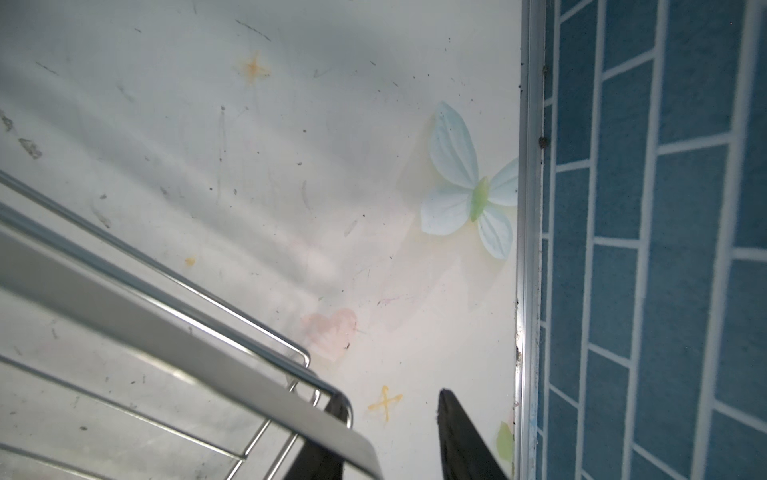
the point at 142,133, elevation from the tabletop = 0.0 centimetres
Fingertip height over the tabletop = 8.9 centimetres
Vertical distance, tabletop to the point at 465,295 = 0.0 centimetres
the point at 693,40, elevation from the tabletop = 6.3 centimetres
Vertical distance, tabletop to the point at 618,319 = 3.4 centimetres
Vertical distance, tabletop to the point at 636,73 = 3.3 centimetres
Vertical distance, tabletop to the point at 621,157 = 2.7 centimetres
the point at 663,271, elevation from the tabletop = 6.0 centimetres
